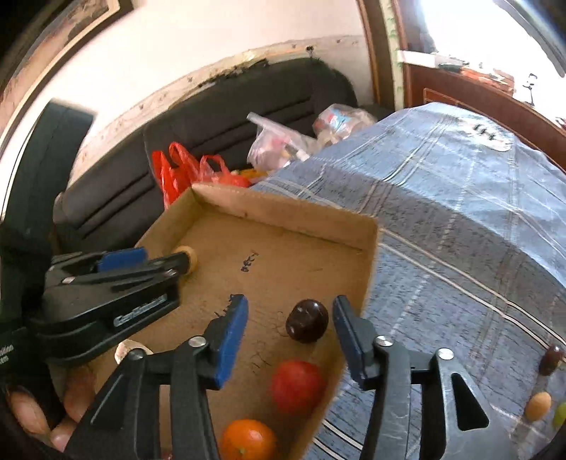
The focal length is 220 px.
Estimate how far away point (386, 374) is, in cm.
5.7
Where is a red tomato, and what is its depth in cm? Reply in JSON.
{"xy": [297, 384], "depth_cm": 10.1}
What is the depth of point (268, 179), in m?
0.281
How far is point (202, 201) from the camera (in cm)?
23.1
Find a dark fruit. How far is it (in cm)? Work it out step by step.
Position in the image: (307, 321)
Endpoints: (290, 312), (325, 331)
Apparent size = sqrt((325 - 290)^2 + (331 - 312)^2) = 40 px
Physical size: about 2.5 cm
Distance = focal length * physical size / apparent size = 220 * 2.5 / 40 = 13.8 cm
